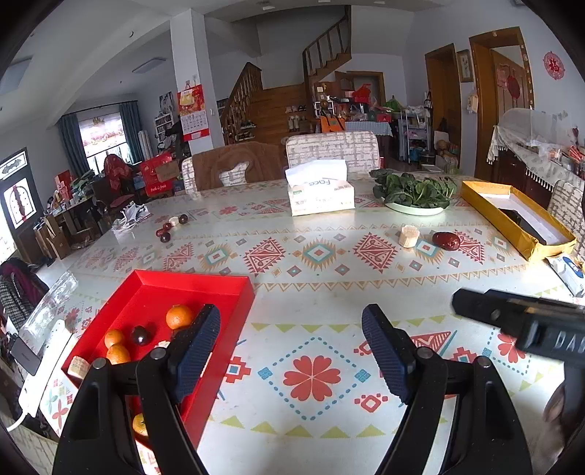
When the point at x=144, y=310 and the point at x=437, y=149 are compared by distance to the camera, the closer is the point at x=144, y=310.
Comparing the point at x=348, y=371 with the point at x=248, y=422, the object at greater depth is the point at x=348, y=371.
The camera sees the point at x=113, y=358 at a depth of 18.2 centimeters.
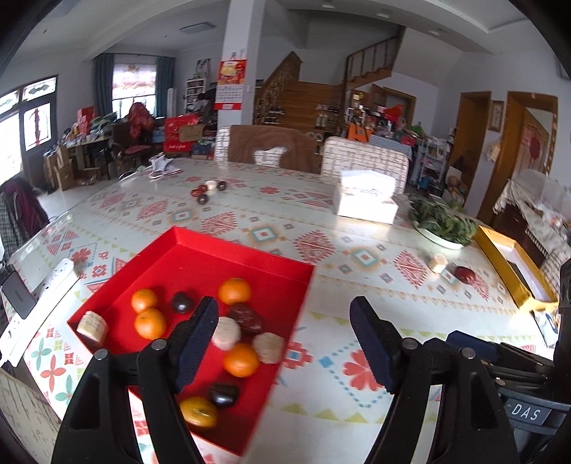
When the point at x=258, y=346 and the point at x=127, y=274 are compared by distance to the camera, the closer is the point at x=258, y=346.
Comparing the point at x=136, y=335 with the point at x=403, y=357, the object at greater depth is the point at x=136, y=335.
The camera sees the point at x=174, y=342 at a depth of 7.3 centimeters.
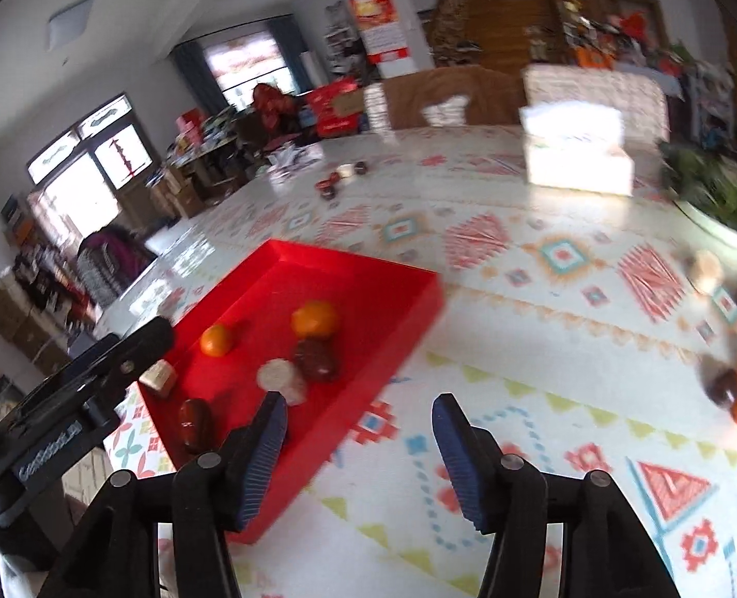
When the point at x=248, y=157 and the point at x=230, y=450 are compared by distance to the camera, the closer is the point at x=230, y=450.
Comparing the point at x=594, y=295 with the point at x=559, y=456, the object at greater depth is the point at x=594, y=295.
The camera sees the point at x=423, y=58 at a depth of 205.4 centimeters.
